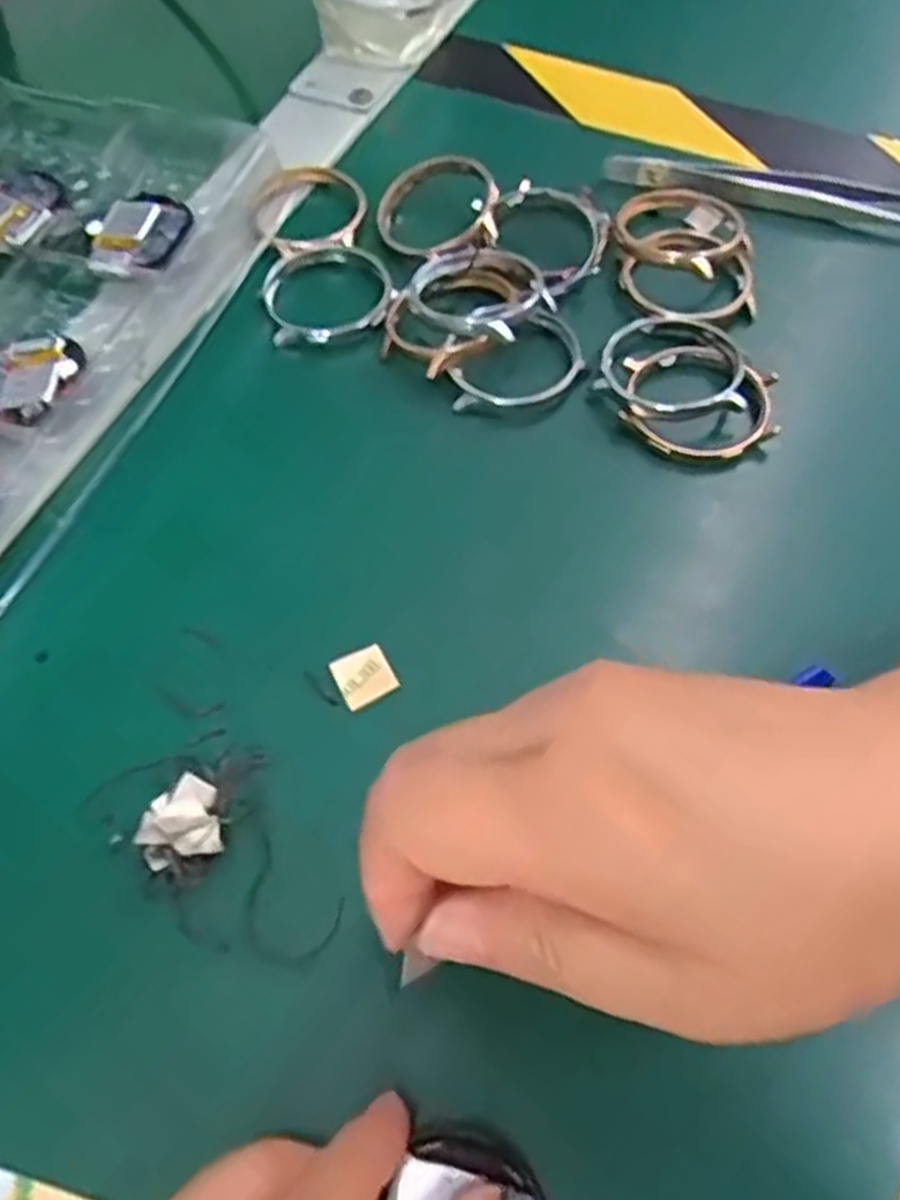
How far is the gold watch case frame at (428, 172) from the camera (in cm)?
34.1
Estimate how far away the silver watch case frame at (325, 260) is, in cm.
33.2
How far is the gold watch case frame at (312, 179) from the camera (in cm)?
35.1
